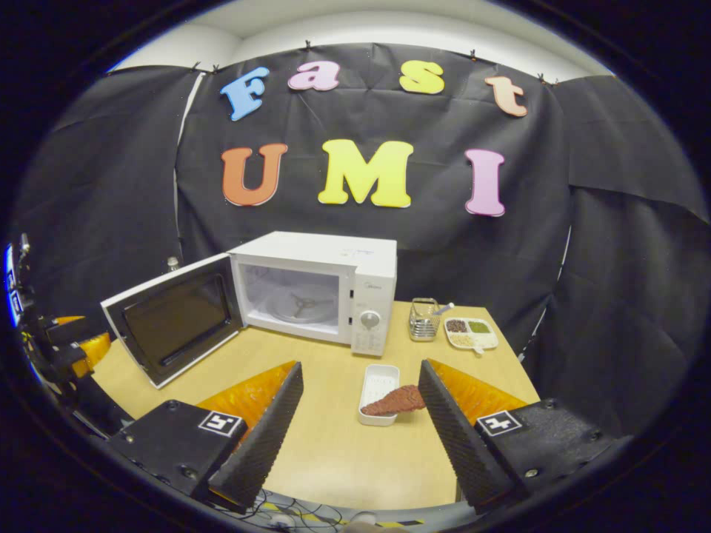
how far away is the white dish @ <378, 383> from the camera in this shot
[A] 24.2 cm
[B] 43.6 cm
B
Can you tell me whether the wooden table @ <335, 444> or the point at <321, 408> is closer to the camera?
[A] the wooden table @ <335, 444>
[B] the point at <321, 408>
A
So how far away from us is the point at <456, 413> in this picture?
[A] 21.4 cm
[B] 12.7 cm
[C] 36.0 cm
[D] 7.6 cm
D
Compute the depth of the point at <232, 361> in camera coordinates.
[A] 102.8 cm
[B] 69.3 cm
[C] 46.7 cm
C
